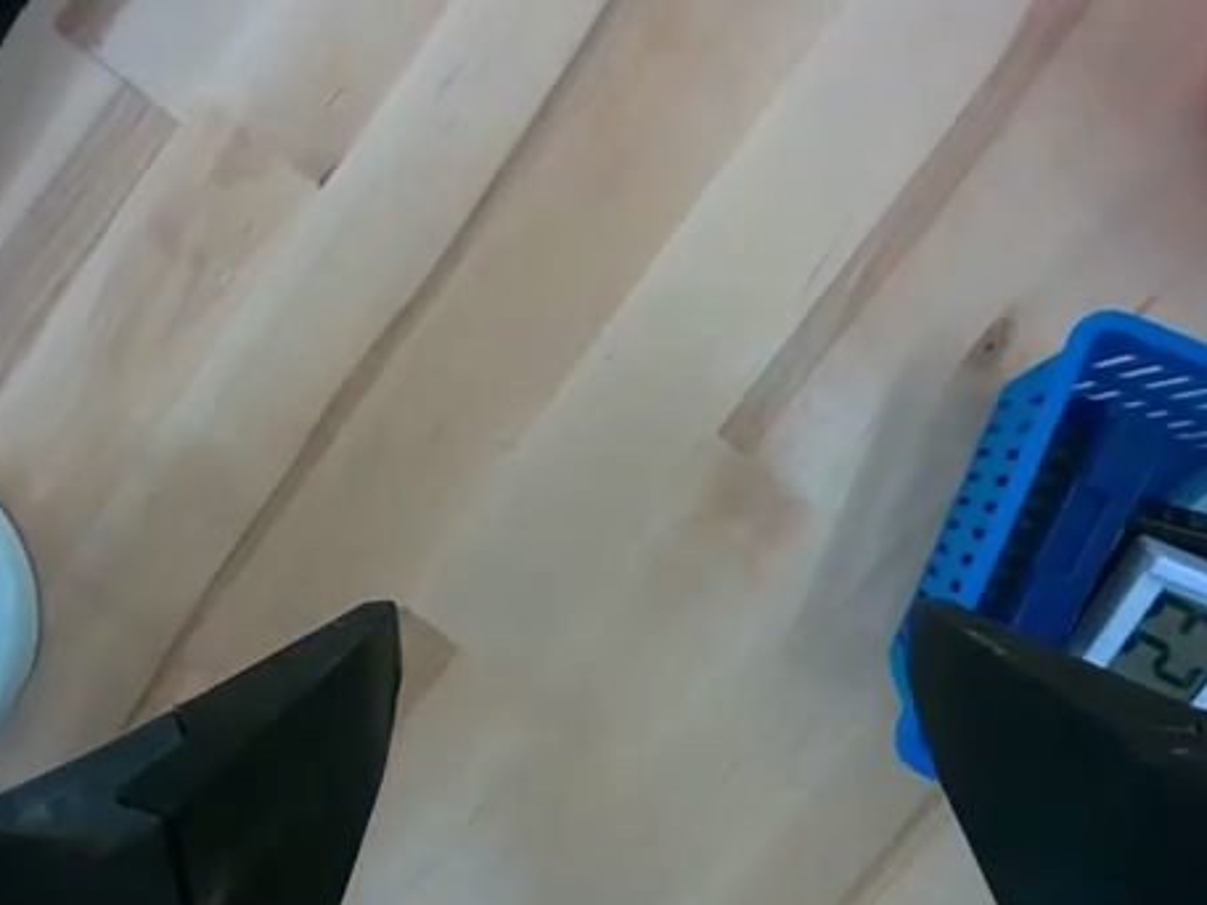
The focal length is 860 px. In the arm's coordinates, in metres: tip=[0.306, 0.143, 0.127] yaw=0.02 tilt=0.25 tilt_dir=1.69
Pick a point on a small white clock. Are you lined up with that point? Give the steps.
Small white clock: at (1184, 620)
Going straight down, the gripper lands at: (632, 503)
Error right in the image ≈ 0.136 m
Error up in the image ≈ -0.025 m
Image right, in the arm's axes = (cos(yaw), sin(yaw)) = (cos(0.02), sin(0.02)) = (1.000, 0.020)
Image up, in the arm's axes = (-sin(yaw), cos(yaw)) = (-0.020, 1.000)
Move = error right · image right + error up · image up = 0.136 · (1.000, 0.020) + (-0.025) · (-0.020, 1.000) = (0.137, -0.022) m
New position = tip + move = (0.306, 0.143) + (0.137, -0.022) = (0.443, 0.121) m
Length of the move = √(0.137² + (-0.022)²) = 0.139 m
Lined up (within 0.02 m)? 0.139 ≥ 0.02, so no
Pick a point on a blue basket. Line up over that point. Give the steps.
Blue basket: at (1142, 392)
Going straight down, the gripper lands at: (632, 503)
Error right in the image ≈ 0.129 m
Error up in the image ≈ 0.031 m
Image right, in the arm's axes = (cos(yaw), sin(yaw)) = (cos(0.02), sin(0.02)) = (1.000, 0.020)
Image up, in the arm's axes = (-sin(yaw), cos(yaw)) = (-0.020, 1.000)
Move = error right · image right + error up · image up = 0.129 · (1.000, 0.020) + 0.031 · (-0.020, 1.000) = (0.128, 0.034) m
New position = tip + move = (0.306, 0.143) + (0.128, 0.034) = (0.434, 0.177) m
Length of the move = √(0.128² + 0.034²) = 0.132 m
Lined up to begin with (within 0.02 m)? 0.132 ≥ 0.02, so no
